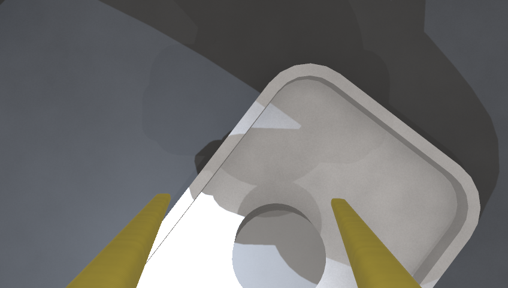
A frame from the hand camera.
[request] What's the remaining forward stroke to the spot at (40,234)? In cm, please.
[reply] 2.8 centimetres
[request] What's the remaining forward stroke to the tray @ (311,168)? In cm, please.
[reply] 4.3 centimetres
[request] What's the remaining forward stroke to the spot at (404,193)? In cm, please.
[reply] 3.8 centimetres
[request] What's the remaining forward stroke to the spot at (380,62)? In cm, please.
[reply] 7.3 centimetres
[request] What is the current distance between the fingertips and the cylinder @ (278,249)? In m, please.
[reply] 0.037 metres
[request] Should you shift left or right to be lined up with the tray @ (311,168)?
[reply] right
